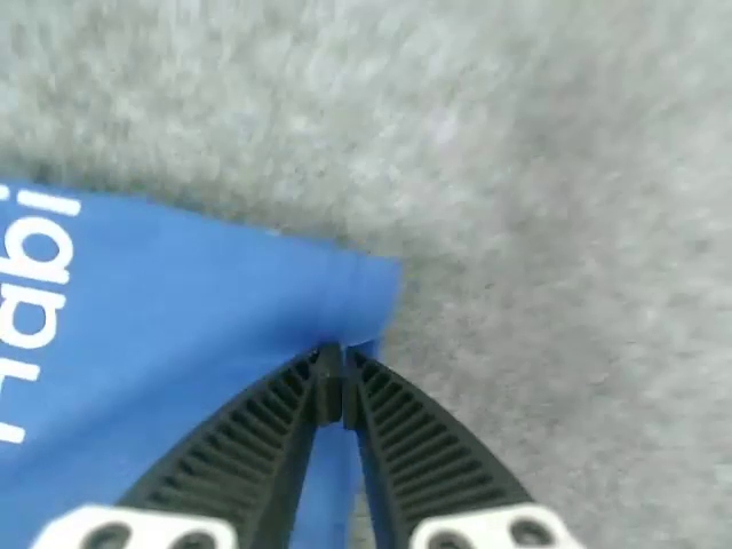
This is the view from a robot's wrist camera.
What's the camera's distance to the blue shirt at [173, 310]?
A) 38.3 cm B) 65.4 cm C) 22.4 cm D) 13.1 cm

D)

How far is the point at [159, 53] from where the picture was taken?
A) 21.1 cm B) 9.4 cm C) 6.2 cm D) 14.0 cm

D)

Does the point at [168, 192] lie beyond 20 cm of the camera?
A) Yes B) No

B)

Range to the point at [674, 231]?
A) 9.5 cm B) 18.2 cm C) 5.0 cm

B)

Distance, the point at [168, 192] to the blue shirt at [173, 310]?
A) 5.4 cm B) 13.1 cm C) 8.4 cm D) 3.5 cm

D)

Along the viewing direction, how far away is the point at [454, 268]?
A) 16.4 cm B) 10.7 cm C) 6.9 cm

A)

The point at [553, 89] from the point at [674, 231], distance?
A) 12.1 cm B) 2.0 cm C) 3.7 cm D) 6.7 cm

D)

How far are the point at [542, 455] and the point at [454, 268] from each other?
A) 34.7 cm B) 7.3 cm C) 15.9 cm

B)

